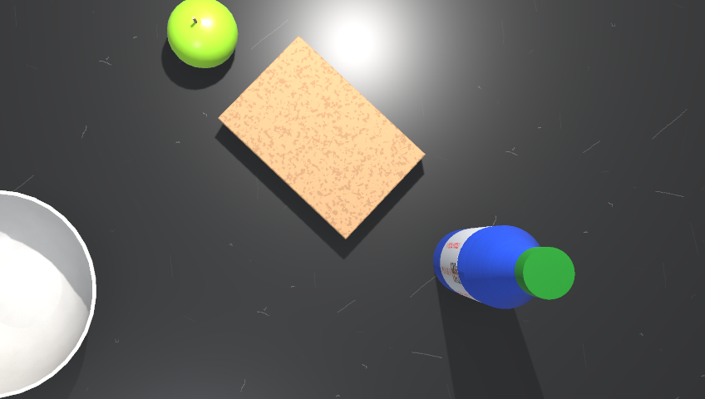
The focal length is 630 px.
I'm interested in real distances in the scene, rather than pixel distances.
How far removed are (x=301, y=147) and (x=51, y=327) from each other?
27.9 cm

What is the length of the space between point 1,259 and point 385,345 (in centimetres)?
36.0

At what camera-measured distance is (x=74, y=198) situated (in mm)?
584

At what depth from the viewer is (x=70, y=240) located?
1.828 feet

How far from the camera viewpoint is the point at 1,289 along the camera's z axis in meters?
0.57

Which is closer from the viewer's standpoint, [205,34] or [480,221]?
[205,34]

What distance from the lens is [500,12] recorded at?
0.61 m

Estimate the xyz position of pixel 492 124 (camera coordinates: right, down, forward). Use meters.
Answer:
(0.134, -0.072, 0.601)

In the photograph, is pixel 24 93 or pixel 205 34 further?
pixel 24 93

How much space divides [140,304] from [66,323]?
65 millimetres

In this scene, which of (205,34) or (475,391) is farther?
(475,391)

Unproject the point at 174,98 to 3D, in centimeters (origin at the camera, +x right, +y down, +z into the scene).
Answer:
(-16.8, -9.5, 59.3)

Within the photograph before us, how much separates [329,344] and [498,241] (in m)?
0.22

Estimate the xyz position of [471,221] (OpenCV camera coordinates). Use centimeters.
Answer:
(11.2, 2.1, 59.4)

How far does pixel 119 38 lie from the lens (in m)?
0.59

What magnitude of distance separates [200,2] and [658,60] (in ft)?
1.42

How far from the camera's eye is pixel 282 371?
57.9cm

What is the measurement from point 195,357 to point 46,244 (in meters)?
0.17

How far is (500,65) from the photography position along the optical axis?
60.5cm

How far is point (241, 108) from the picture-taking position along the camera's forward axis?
56.7cm

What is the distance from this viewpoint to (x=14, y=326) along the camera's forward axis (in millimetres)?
570
